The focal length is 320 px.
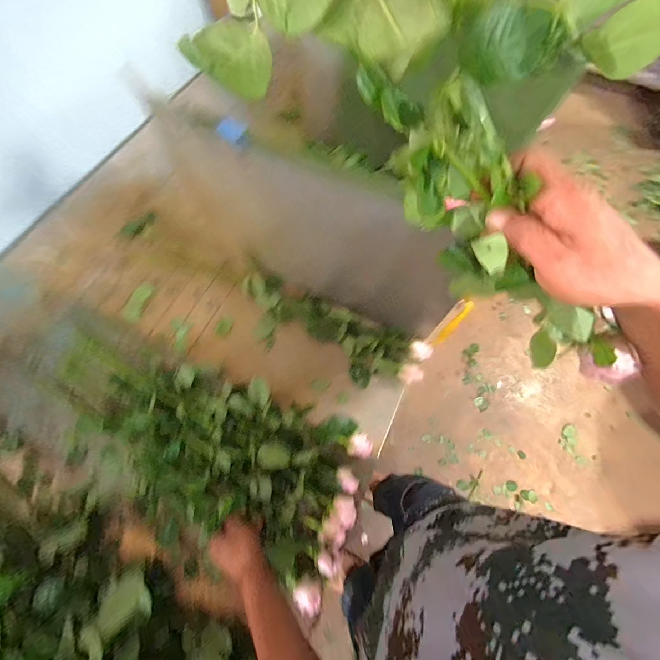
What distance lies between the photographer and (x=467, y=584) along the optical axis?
268mm

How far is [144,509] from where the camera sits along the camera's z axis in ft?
1.823

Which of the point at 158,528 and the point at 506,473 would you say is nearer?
the point at 158,528

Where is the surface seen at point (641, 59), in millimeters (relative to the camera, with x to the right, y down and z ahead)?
(138, -120, 143)

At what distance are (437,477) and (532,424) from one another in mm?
453

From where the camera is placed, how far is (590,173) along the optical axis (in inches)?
70.35

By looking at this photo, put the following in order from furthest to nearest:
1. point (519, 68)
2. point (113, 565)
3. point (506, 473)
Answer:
point (506, 473) > point (113, 565) > point (519, 68)

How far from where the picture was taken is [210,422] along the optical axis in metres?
0.600

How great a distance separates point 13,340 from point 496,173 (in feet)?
3.082

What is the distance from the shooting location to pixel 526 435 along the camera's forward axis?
1311 millimetres

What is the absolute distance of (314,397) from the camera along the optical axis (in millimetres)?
649

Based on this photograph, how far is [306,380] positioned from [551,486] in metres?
1.138

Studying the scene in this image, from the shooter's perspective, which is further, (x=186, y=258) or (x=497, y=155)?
(x=186, y=258)

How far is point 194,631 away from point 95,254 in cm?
75.5

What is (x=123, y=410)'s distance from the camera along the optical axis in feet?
1.990

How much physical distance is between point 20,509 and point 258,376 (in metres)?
0.435

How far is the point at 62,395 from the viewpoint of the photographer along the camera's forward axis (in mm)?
636

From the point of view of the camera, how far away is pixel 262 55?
0.173 meters

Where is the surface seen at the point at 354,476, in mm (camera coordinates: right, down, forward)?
(44, 264, 582)

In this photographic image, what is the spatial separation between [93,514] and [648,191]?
8.803 ft

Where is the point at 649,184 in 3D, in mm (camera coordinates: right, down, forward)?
(1756, -798, 1772)

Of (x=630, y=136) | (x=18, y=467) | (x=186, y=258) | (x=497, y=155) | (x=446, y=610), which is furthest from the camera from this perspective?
(x=630, y=136)

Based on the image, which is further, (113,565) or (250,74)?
(113,565)
